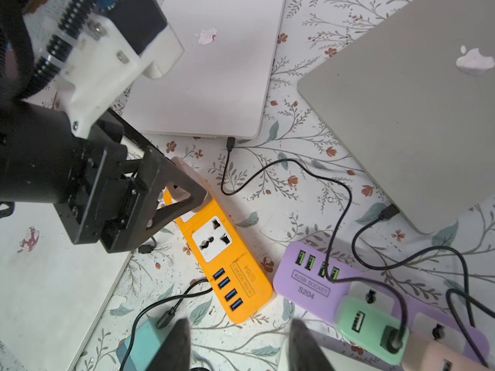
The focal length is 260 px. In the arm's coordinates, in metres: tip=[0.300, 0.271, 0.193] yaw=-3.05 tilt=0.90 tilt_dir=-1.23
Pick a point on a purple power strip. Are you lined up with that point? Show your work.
Purple power strip: pixel (312, 286)
Going straight down, the gripper lands at: (292, 317)
Error right in the image ≈ 0.022 m
Error up in the image ≈ 0.025 m
Image right, in the arm's axes = (cos(yaw), sin(yaw)) = (cos(-3.05), sin(-3.05)) = (-0.996, -0.091)
Image up, in the arm's axes = (-sin(yaw), cos(yaw)) = (0.091, -0.996)
Move = error right · image right + error up · image up = 0.022 · (-0.996, -0.091) + 0.025 · (0.091, -0.996) = (-0.020, -0.027) m
Goal = tip + move = (0.300, 0.271) + (-0.020, -0.027) = (0.280, 0.244) m
Distance to move = √((-0.020)² + (-0.027)²) = 0.034 m
Lined up (within 0.02 m)? 0.034 ≥ 0.02, so no
